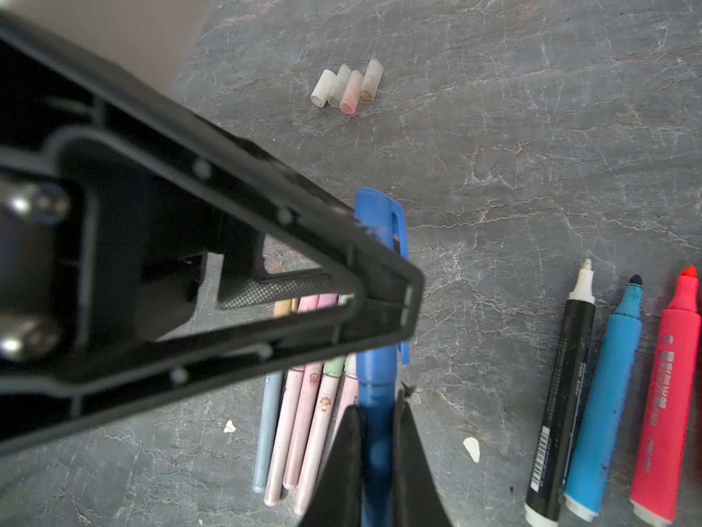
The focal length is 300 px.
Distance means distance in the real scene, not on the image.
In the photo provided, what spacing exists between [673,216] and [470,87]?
168mm

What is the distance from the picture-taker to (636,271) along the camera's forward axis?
0.540 ft

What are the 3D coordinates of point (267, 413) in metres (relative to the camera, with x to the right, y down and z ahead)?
(-0.058, 0.100, 0.222)

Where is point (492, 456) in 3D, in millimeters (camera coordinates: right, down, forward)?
(82, 104, 170)

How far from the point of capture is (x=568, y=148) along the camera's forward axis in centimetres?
19.8

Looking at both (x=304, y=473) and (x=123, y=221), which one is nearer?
(x=123, y=221)

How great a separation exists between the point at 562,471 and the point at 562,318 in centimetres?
7.6

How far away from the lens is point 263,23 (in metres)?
0.387

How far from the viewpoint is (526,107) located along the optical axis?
219mm

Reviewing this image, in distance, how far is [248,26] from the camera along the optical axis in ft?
1.307

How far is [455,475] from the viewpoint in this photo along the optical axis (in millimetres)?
175

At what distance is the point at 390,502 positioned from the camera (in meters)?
0.063

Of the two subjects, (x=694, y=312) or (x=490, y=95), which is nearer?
(x=694, y=312)

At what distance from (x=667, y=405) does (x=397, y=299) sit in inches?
6.63

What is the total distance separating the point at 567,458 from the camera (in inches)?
5.78

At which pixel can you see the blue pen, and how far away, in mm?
(376, 396), 87 mm

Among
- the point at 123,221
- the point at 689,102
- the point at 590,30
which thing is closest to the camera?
the point at 123,221

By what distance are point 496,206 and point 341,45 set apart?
0.799 ft
